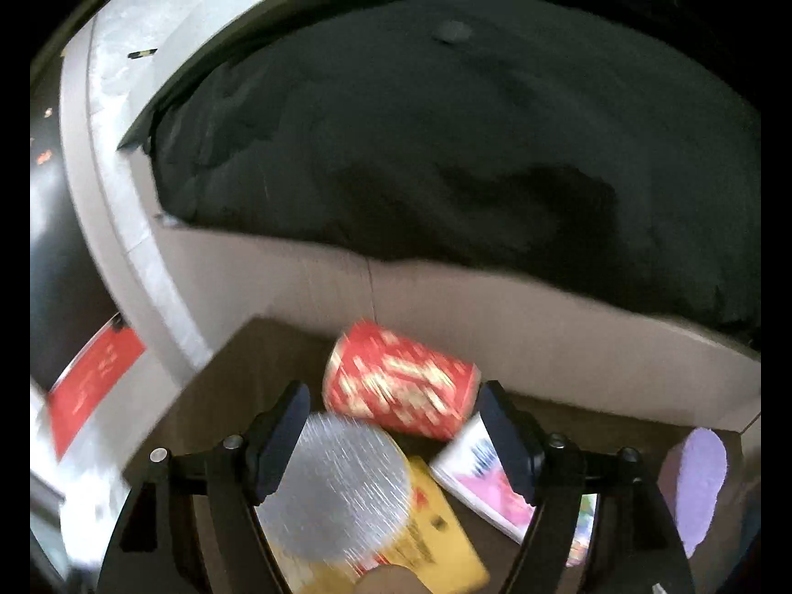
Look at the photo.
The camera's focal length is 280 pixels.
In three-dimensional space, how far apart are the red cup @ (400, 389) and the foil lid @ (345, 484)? 0.07 m
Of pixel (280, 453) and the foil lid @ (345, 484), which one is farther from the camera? the foil lid @ (345, 484)
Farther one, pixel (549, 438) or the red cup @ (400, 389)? the red cup @ (400, 389)
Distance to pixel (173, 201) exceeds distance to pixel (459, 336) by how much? 0.05 m
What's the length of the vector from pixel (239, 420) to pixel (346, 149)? 0.22 m
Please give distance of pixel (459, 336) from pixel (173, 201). 0.38 m
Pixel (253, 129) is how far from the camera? 0.16 m
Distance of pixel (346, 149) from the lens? 0.14 m
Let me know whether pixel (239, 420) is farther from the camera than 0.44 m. no
